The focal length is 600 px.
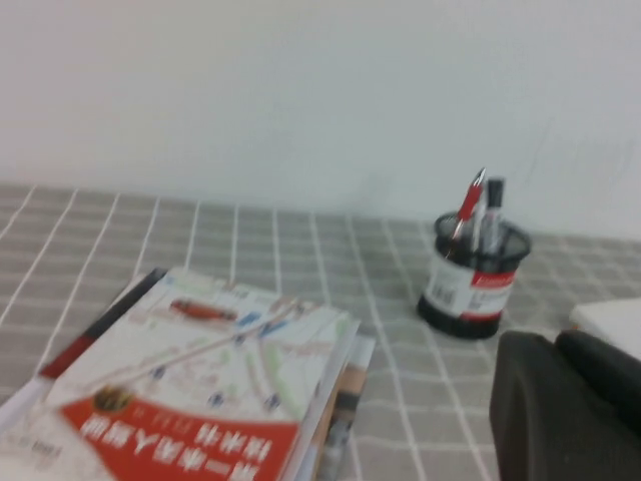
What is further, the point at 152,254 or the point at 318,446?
the point at 152,254

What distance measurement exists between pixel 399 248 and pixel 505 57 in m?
0.250

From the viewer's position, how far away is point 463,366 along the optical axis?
554mm

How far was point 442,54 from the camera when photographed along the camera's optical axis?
27.45 inches

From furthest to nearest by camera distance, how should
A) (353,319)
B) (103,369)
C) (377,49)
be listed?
(377,49) > (353,319) > (103,369)

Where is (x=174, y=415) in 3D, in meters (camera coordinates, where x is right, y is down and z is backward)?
(-0.095, 0.114, -0.416)

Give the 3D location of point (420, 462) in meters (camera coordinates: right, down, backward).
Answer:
(0.077, 0.157, -0.447)

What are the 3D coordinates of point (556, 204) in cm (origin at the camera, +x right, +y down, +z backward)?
(32.1, -5.8, -81.2)

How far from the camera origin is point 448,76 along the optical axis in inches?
27.99

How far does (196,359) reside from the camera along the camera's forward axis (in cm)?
47.1

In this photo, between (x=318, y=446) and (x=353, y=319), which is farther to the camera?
(x=353, y=319)

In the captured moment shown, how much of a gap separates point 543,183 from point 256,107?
382mm

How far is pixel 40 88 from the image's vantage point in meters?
0.704

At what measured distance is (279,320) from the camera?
52.7 cm

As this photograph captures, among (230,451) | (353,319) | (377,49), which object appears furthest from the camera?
(377,49)

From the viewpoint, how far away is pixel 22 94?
707mm

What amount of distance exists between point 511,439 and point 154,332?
1.394 ft

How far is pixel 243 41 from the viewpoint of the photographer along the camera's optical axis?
2.237 feet

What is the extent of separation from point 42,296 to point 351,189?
39.2 cm

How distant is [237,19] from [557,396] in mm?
655

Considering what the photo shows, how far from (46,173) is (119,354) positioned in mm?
392

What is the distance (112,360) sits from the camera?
0.459 meters

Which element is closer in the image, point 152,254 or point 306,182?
point 152,254
